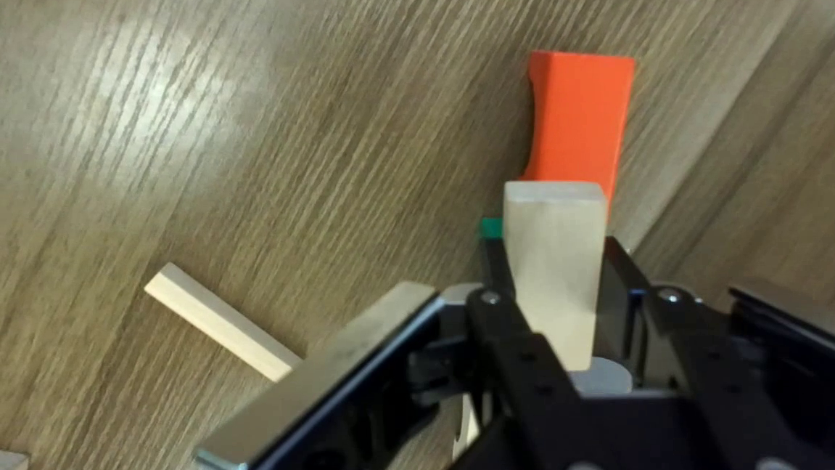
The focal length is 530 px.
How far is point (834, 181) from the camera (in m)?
0.233
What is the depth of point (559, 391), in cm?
8.7
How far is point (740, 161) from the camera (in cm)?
22.5
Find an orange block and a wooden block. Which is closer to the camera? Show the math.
Orange block: at (582, 83), depth ≈ 17.8 cm
Wooden block: at (175, 290), depth ≈ 20.5 cm
Compare the depths: 17.8 < 20.5
Closer to the camera: orange block
